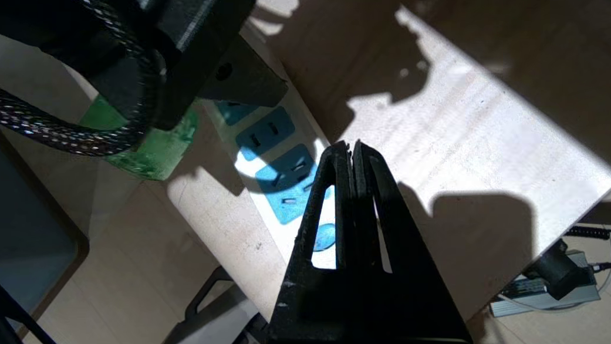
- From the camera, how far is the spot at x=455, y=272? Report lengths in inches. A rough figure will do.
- 8 inches.
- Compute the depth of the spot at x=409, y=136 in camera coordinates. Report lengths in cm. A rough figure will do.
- 22 centimeters.
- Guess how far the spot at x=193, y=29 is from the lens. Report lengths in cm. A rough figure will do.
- 10 centimeters.
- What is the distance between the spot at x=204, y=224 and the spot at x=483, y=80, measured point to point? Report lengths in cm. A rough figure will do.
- 20 centimeters.
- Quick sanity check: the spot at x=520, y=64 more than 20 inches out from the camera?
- No.
